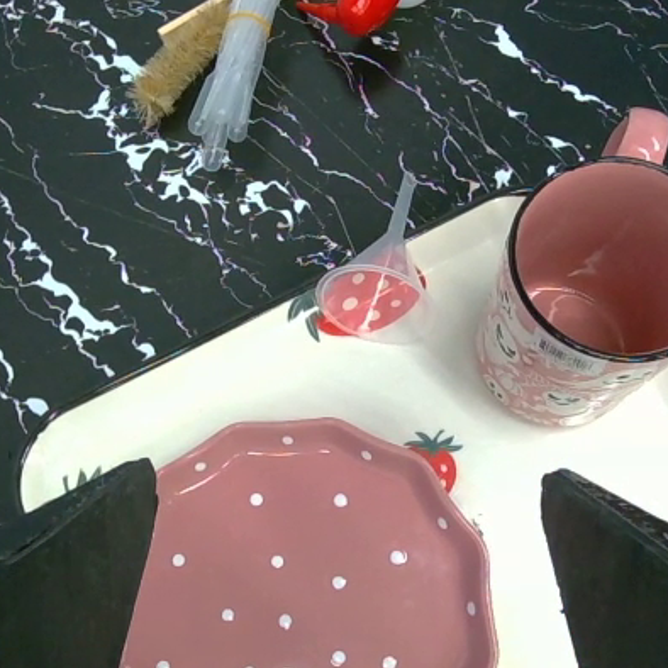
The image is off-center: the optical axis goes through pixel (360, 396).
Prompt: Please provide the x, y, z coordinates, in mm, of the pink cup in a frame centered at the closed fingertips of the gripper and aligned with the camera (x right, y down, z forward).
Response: (125, -82, 162)

